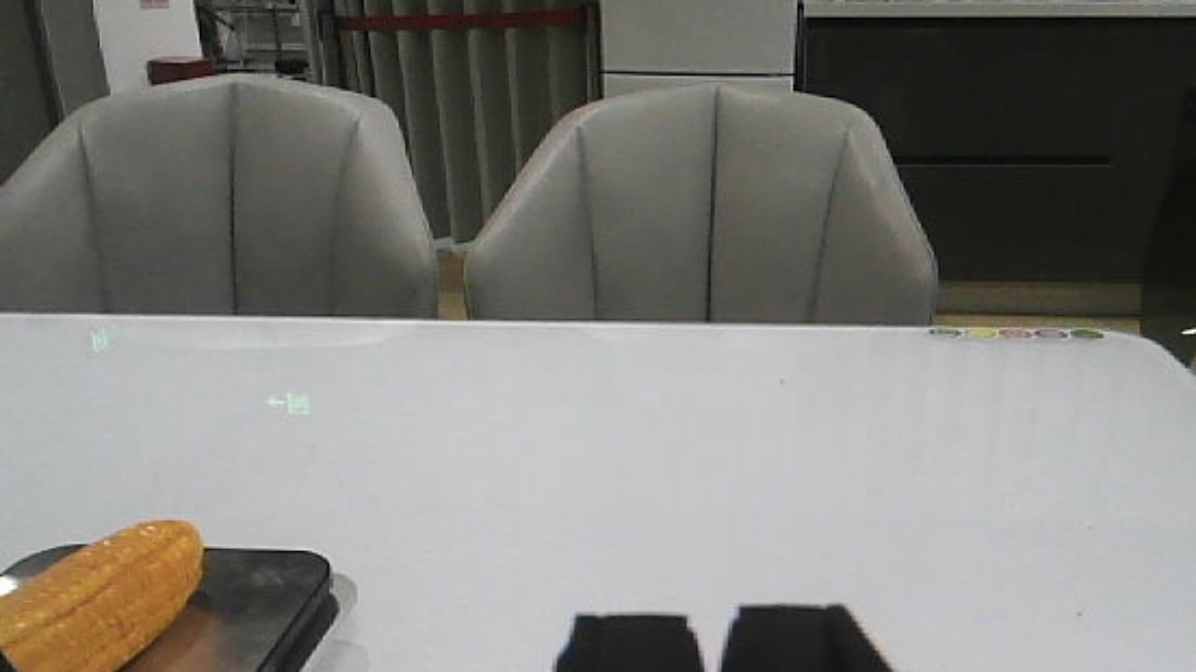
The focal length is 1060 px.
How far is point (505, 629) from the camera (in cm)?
47.9
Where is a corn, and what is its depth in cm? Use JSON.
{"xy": [89, 614], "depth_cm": 36.0}
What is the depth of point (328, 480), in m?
0.622
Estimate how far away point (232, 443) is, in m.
0.672
